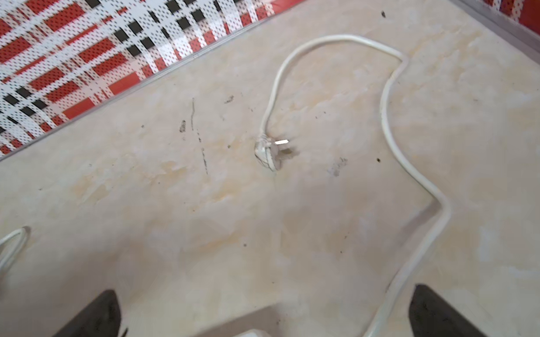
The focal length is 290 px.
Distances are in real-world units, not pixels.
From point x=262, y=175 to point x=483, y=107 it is 8.5 inches.
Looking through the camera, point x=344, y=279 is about 9.5 inches away.
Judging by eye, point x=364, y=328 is 8.8 inches from the camera.
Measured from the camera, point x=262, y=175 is 12.6 inches away.
